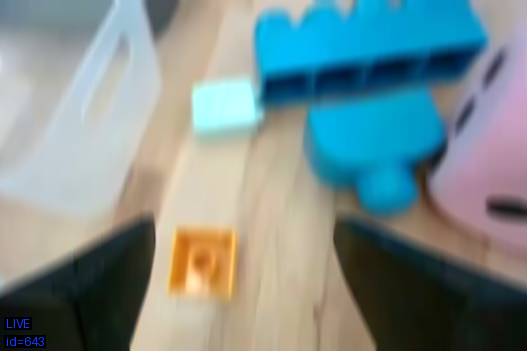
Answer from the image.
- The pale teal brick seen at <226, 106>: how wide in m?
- 0.040m.
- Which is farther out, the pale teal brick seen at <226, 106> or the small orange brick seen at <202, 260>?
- The pale teal brick.
